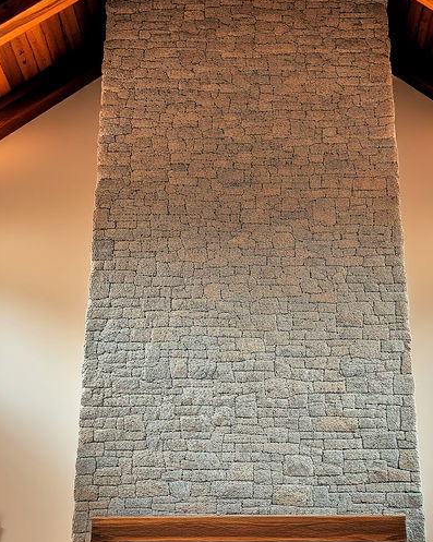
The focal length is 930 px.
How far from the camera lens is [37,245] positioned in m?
7.80

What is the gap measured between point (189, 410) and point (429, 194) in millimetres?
2817

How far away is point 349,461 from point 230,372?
108cm

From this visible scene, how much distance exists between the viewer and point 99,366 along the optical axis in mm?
6860

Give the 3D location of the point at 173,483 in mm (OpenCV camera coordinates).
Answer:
(-302, 1510, 6565)

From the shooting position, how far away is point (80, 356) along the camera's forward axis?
743cm

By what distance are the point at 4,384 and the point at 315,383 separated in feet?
8.12

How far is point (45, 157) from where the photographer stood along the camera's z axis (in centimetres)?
808

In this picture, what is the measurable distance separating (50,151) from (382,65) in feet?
9.48

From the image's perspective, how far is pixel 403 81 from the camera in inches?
324

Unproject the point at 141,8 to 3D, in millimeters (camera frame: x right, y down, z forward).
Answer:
(-623, -2182, 7870)

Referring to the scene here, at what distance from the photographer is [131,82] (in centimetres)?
768

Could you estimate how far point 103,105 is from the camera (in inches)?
301

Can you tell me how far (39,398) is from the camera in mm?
7343

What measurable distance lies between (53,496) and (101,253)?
6.21 feet

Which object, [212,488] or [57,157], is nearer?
[212,488]

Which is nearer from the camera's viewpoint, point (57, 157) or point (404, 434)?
point (404, 434)

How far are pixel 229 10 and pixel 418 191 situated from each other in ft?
7.16

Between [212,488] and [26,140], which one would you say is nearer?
[212,488]

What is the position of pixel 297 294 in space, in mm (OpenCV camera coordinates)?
(613, 183, 7055)

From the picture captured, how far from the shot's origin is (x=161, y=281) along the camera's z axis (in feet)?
23.3
